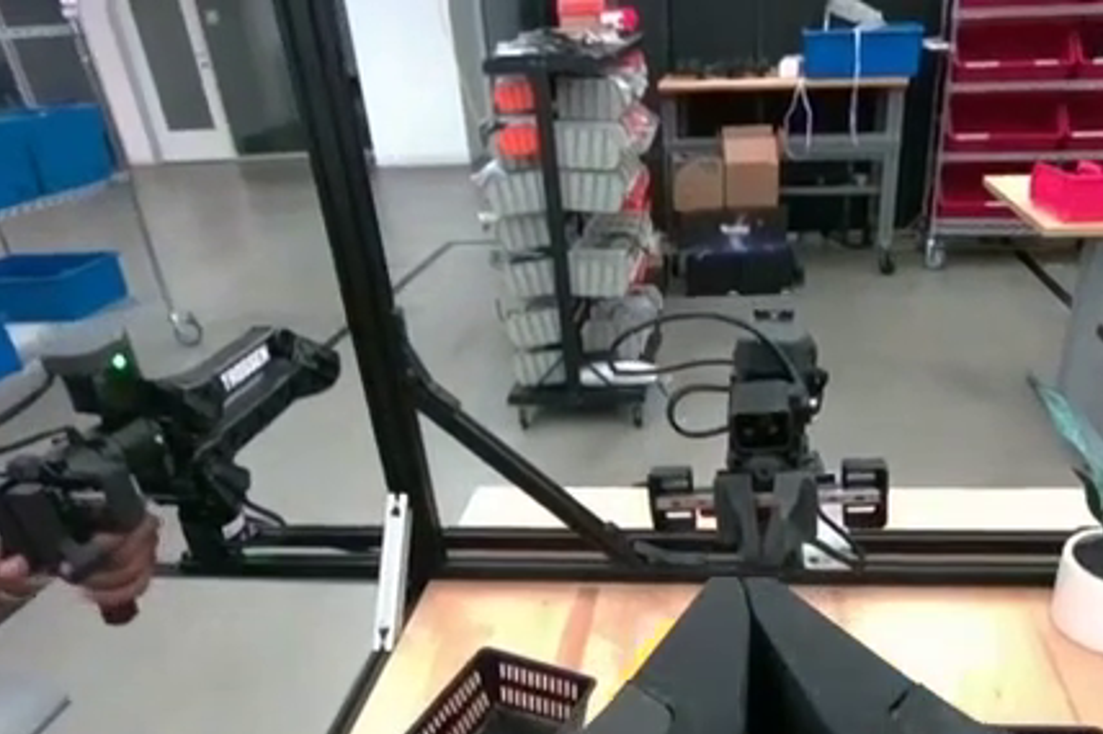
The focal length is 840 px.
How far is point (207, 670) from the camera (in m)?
1.973
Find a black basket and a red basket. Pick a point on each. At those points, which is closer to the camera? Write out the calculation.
Black basket: at (496, 717), depth ≈ 70.2 cm
Red basket: at (1006, 50), depth ≈ 379.2 cm
Compare the depths: 70.2 < 379.2
Answer: black basket
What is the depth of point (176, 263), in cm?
439.1
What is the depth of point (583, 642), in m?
0.782
